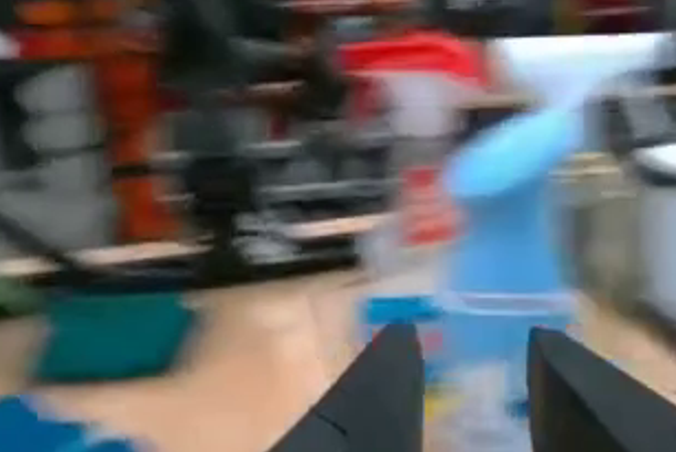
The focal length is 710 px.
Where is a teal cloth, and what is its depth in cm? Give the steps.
Position in the image: (122, 334)
Edges: (47, 337), (188, 337)
Apparent size = 188 - 47 = 141 px
Real size ≈ 12.6 cm
Distance from the camera = focal length * real size / apparent size = 710 * 12.6 / 141 = 63.4 cm
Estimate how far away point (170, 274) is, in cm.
76.8
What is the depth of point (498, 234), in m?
0.291
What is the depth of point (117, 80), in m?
2.529
